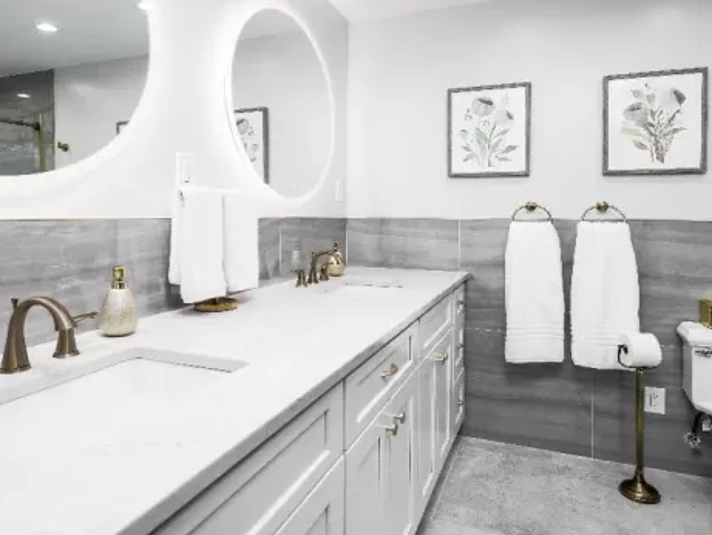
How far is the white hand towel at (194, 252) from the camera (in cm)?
132.9
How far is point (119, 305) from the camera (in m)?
1.102
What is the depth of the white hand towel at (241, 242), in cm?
147.0
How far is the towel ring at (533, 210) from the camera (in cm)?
239.1
